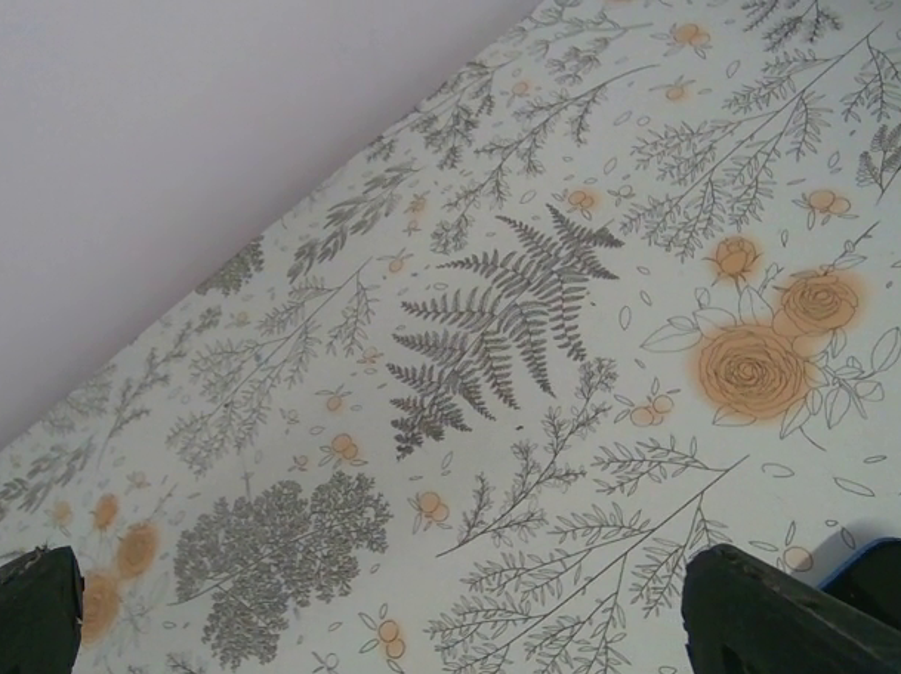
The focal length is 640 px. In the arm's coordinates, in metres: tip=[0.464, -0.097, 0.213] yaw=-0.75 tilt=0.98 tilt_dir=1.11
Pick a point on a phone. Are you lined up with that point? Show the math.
Phone: at (894, 583)
Spot straight below the gripper: (583, 650)
Error right in the image ~ 0.107 m
Error up in the image ~ 0.017 m
Image right, in the arm's axes = (cos(yaw), sin(yaw)) = (cos(-0.75), sin(-0.75)) = (0.732, -0.682)
Image up, in the arm's axes = (-sin(yaw), cos(yaw)) = (0.682, 0.732)
Move = error right * image right + error up * image up = 0.107 * (0.732, -0.682) + 0.017 * (0.682, 0.732) = (0.090, -0.061) m
New position = tip + move = (0.464, -0.097) + (0.090, -0.061) = (0.554, -0.158) m
Length of the move = sqrt(0.090**2 + (-0.061)**2) = 0.109 m
Lined up (within 0.02 m)? 0.109 >= 0.02, so no
